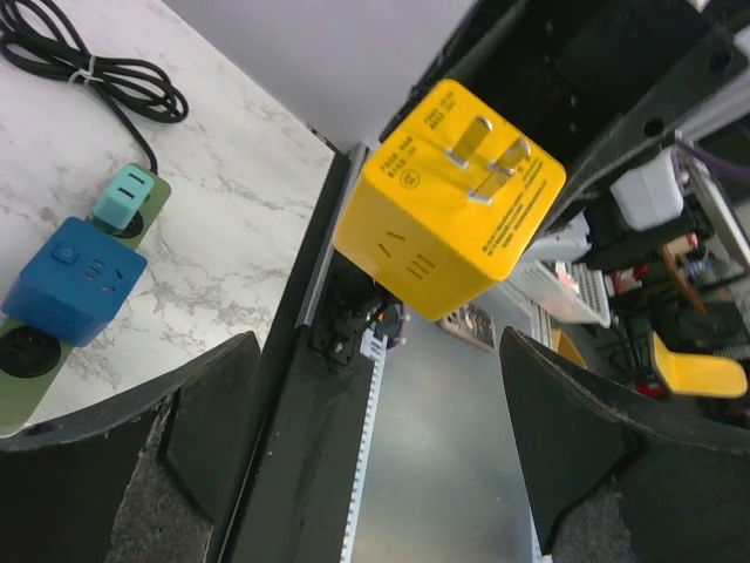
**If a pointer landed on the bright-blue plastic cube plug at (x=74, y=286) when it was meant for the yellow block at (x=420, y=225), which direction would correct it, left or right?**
right

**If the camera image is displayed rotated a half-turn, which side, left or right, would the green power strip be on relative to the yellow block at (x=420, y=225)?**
right

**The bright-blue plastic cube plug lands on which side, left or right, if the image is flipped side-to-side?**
right

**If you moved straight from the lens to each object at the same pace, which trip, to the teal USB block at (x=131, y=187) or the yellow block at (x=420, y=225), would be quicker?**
the yellow block

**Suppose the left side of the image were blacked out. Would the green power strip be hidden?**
yes

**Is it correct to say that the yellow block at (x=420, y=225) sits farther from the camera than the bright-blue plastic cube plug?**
no

